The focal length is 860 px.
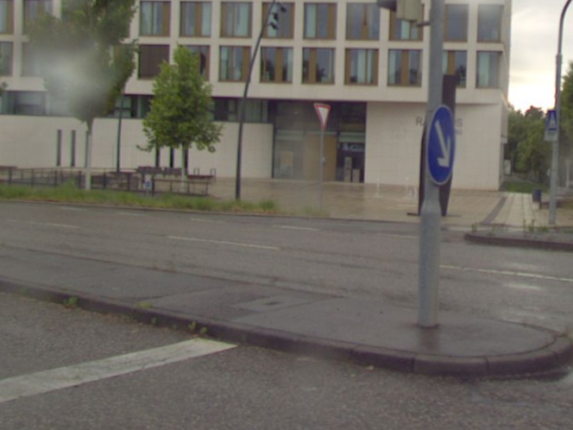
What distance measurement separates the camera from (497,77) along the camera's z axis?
61111 mm

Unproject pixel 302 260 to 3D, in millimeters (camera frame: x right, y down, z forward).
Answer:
(243, 592, 11813)

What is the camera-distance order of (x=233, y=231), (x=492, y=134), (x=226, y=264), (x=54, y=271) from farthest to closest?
(x=492, y=134)
(x=233, y=231)
(x=226, y=264)
(x=54, y=271)

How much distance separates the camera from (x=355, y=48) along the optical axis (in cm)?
6358

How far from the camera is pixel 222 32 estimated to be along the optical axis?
65637 mm

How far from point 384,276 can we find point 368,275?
193 millimetres

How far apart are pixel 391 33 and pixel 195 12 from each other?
49.9ft

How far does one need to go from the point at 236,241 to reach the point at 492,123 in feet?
161

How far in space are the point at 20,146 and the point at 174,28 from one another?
15.5m

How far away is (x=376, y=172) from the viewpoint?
214 ft

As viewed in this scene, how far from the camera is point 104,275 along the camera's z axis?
9533 mm

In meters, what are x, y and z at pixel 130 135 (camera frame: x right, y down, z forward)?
(-11.93, -6.06, 68.66)

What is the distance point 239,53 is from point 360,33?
9.97m

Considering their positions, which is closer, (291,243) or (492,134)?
(291,243)

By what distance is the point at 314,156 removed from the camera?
67.7 meters

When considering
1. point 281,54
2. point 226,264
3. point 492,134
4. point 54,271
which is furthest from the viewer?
point 281,54

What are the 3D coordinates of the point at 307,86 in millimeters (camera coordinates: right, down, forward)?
(1655, -9279, 63910)

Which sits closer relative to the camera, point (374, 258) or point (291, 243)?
point (374, 258)

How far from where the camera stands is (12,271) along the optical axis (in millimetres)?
9957

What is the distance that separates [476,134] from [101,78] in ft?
125

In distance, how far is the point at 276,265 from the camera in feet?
36.4

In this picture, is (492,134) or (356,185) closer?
(492,134)

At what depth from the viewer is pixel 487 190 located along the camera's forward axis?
199ft
